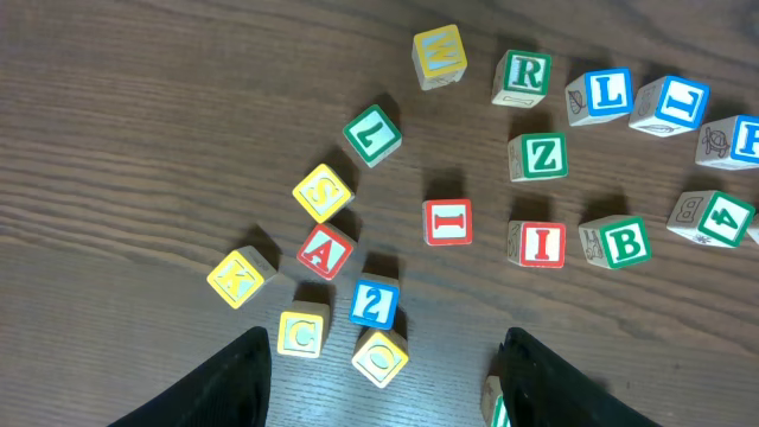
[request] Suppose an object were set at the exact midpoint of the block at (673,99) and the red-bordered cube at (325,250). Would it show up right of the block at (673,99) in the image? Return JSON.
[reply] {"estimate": "no"}
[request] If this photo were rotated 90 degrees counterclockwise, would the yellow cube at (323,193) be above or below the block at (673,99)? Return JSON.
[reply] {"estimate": "below"}
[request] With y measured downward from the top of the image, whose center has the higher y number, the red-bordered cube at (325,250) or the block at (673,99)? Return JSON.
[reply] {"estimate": "the red-bordered cube"}
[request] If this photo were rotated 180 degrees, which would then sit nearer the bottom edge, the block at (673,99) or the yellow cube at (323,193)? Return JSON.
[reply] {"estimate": "the block"}
